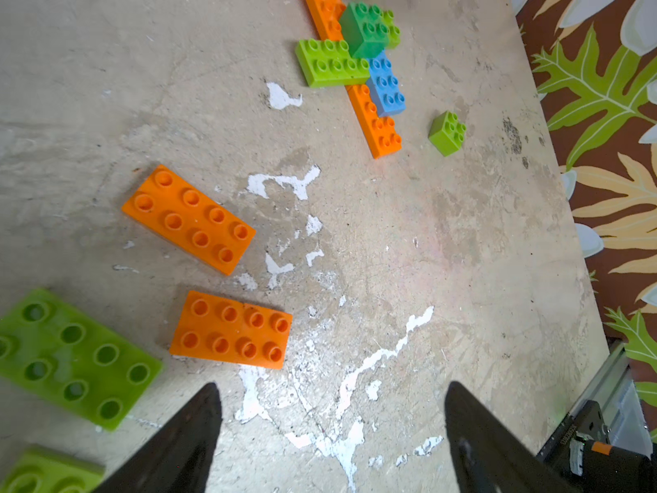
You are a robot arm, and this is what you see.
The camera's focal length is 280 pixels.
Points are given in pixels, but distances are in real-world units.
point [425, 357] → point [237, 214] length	197mm.
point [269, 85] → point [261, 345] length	178mm.
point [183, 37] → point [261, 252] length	145mm.
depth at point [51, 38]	149mm.
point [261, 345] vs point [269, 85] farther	Point [269, 85].
